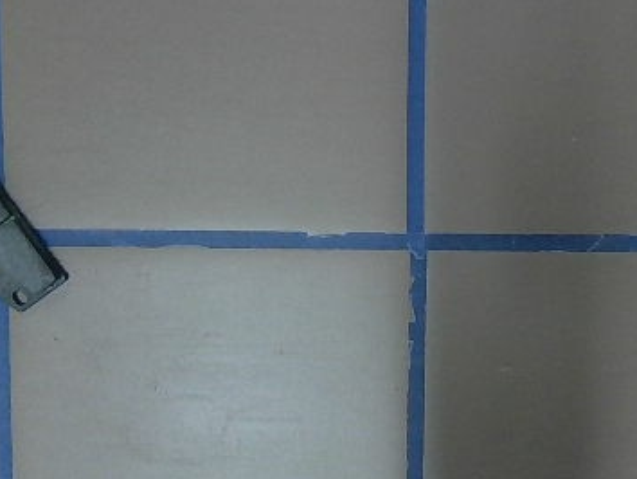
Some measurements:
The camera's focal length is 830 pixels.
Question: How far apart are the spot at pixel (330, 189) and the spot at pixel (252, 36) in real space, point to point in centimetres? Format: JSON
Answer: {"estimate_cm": 9.6}

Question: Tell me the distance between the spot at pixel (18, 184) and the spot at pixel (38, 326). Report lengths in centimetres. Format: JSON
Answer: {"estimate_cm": 8.2}

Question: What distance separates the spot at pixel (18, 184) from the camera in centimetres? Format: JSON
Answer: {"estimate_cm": 49.9}

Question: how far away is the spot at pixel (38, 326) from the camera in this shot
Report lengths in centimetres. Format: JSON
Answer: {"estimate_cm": 50.1}

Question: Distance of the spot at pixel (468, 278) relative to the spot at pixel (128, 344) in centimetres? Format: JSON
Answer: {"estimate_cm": 20.1}

